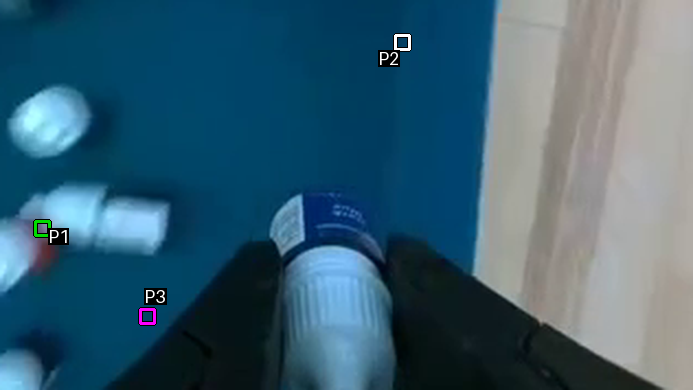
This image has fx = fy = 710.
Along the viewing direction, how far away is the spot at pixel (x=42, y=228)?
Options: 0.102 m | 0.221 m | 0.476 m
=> 0.221 m
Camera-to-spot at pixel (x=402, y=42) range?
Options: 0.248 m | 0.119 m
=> 0.248 m
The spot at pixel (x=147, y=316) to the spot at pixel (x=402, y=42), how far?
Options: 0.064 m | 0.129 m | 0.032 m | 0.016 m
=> 0.129 m
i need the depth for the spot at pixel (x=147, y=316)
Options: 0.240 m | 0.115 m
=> 0.240 m
